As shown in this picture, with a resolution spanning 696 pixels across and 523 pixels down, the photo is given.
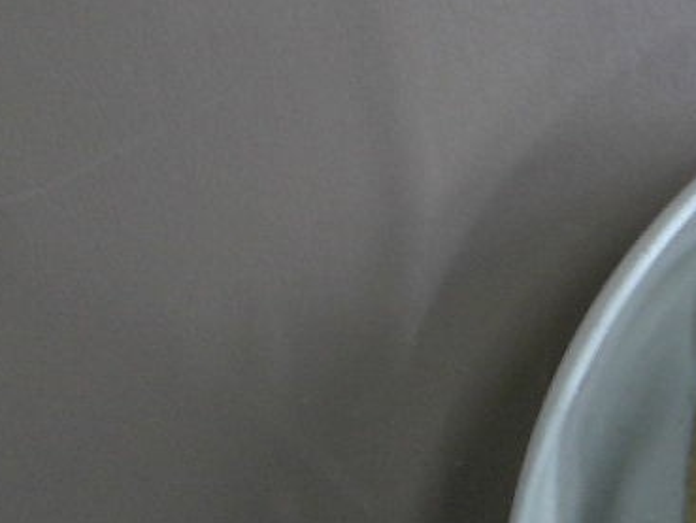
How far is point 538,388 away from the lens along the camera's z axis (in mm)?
165

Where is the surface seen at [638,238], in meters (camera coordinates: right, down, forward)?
(0.055, -0.004, 0.161)

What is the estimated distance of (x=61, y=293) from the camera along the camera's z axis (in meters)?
0.15

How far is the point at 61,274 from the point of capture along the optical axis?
5.77 inches

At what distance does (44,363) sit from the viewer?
0.15m

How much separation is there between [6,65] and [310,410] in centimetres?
7.5

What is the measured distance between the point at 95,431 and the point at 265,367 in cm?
2.9

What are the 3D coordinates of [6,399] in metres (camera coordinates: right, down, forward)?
(-0.054, 0.022, 0.148)

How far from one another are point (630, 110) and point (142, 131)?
0.287ft

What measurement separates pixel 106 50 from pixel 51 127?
0.59 inches

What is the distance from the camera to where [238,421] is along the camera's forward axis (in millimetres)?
155

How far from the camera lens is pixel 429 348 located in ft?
0.52

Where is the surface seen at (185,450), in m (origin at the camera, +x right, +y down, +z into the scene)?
(-0.027, 0.032, 0.155)

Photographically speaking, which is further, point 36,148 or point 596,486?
point 596,486

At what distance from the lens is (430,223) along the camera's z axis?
156 millimetres

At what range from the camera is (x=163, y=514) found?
0.16 metres

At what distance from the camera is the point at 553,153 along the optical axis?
0.16 meters

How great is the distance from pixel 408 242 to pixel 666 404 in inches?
2.31

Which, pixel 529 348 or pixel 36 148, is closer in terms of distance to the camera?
pixel 36 148

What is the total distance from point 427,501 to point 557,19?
0.09 meters
